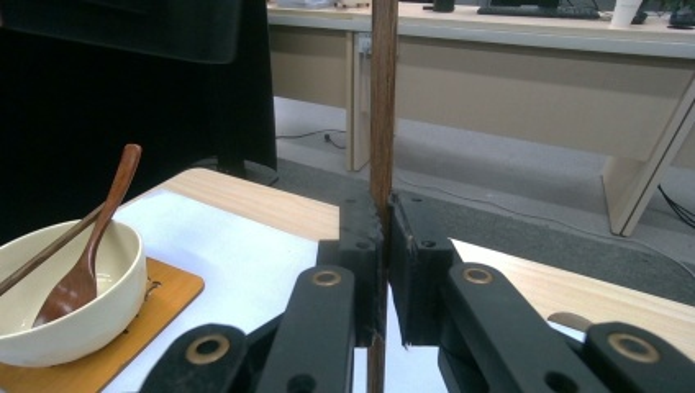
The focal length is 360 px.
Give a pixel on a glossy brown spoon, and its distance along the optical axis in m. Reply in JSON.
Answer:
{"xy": [87, 252], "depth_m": 0.288}

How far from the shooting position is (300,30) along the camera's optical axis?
1.625m

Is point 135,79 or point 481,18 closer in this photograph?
point 135,79

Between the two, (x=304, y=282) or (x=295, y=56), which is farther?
(x=295, y=56)

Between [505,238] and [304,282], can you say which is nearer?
[304,282]

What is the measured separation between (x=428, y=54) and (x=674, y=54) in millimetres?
761

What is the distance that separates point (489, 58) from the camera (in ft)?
4.352

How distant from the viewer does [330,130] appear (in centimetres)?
233.9

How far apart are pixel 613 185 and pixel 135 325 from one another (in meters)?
1.927

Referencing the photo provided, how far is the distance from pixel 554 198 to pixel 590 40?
0.777m

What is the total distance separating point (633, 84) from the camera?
1.180 m

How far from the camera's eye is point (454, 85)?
4.706ft

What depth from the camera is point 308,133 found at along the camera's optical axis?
7.591 feet

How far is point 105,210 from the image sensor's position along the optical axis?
0.304m

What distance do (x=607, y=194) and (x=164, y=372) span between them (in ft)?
6.745

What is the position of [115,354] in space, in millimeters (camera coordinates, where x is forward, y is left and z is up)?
(271, 178, -121)

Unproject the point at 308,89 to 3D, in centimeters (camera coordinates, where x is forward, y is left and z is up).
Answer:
(177.7, 19.3, 53.7)

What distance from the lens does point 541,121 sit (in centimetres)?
136.6
